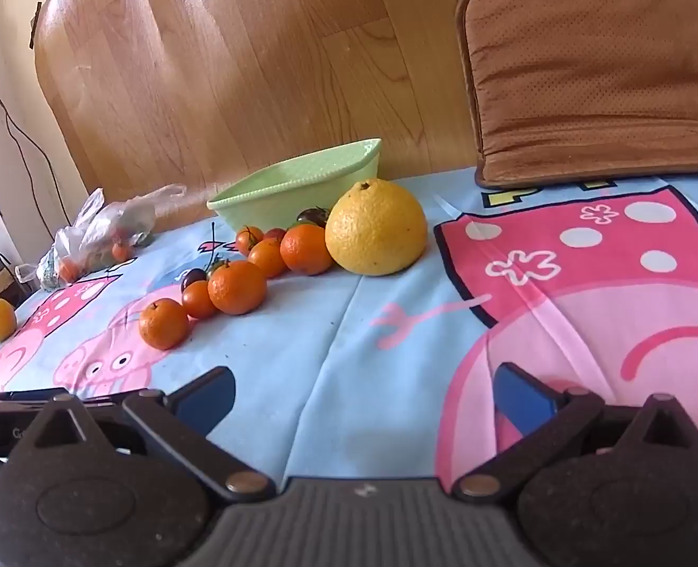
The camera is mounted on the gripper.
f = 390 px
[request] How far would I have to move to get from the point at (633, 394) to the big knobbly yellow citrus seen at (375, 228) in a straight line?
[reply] ~0.158 meters
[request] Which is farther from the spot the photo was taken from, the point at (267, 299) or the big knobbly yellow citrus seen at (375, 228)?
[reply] the point at (267, 299)
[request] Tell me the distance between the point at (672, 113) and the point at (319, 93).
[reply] ~0.441 meters
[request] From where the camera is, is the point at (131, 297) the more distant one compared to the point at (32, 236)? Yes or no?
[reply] no
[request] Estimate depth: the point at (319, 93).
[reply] ~0.453 meters
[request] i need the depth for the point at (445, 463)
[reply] ~0.123 meters
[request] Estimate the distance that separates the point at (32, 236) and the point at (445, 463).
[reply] ~0.904 meters
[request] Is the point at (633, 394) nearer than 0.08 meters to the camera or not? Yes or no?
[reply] no
